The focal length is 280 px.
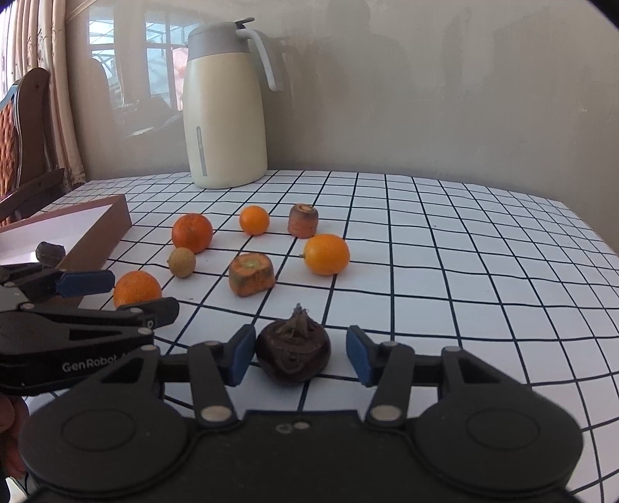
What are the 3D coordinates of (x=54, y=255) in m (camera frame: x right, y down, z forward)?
(-0.296, -0.009, 0.252)

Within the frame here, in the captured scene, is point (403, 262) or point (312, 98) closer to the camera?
point (403, 262)

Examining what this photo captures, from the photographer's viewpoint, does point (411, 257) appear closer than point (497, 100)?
Yes

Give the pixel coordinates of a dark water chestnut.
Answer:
[293, 354]

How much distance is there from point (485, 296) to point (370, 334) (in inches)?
4.27

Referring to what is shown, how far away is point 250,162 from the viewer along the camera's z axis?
42.8 cm

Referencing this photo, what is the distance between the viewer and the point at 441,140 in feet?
1.410

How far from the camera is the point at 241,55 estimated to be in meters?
0.343

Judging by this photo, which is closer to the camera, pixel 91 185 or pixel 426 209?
pixel 426 209

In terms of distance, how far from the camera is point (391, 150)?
46.5cm

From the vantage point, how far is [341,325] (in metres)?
0.191

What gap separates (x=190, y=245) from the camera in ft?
0.862

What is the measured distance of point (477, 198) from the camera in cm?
37.7

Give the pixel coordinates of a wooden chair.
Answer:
(23, 155)

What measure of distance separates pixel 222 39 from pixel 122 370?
0.440 m

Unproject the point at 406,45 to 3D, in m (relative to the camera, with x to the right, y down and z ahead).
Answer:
(0.173, -0.363, 0.356)

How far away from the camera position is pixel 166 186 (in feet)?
1.577

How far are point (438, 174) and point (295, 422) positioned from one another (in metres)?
0.515

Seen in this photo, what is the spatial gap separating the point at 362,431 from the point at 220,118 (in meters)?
0.427
